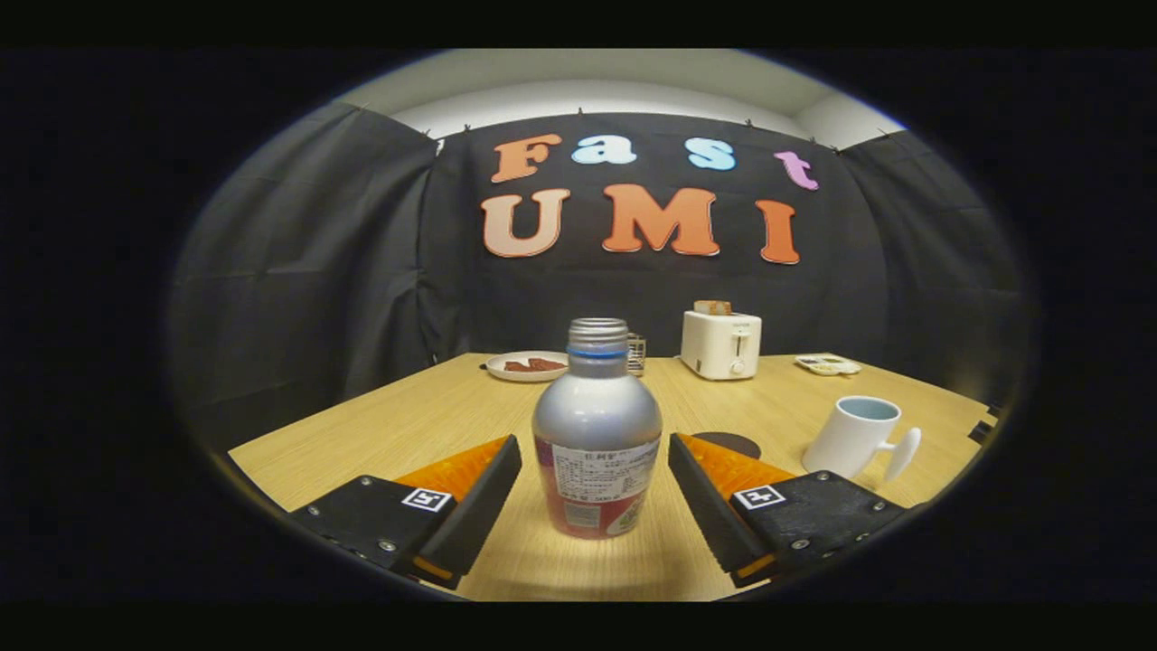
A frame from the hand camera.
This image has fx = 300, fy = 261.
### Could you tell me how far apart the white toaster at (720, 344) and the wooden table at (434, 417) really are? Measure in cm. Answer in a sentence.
Measured in 3D, the distance from the white toaster to the wooden table is 47.8cm.

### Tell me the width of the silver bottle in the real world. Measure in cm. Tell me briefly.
The silver bottle has a width of 6.5cm.

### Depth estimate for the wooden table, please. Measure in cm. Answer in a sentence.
From the viewpoint of this photo, the wooden table is 36.1cm away.

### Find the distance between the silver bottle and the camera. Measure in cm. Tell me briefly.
The silver bottle is at a depth of 12.9cm.

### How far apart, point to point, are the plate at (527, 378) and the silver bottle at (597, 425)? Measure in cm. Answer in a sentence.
The distance separating the plate and the silver bottle is roughly 41.4cm.

